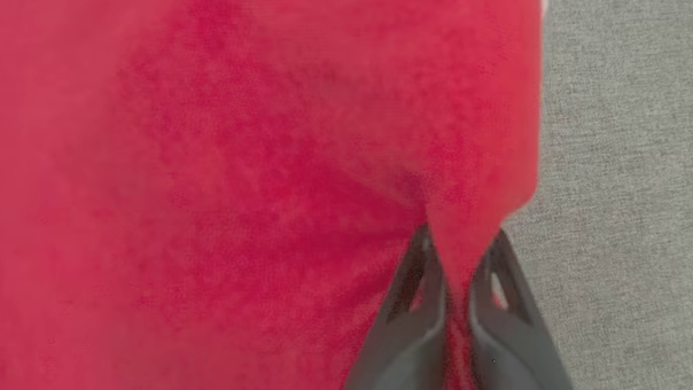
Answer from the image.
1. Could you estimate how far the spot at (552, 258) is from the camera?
7.5 inches.
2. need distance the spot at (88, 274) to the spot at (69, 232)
0.5 inches.
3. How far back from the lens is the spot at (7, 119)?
8.1 inches.
